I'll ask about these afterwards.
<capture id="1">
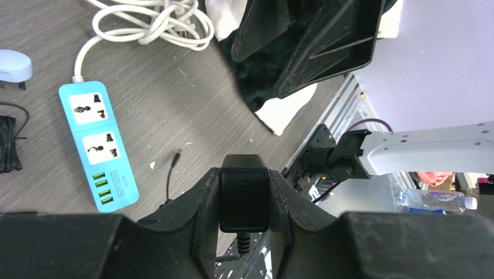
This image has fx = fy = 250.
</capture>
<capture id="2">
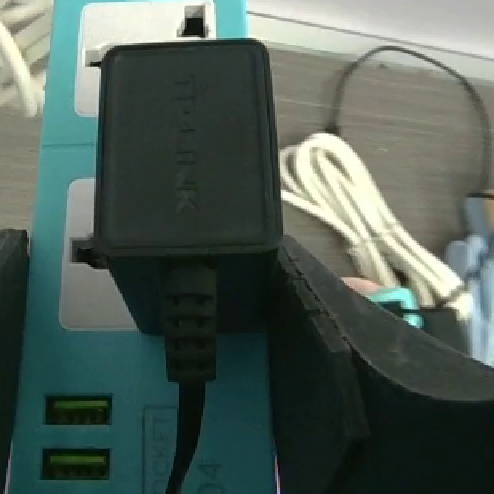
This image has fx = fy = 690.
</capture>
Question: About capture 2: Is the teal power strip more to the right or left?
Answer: left

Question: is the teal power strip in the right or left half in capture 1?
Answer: left

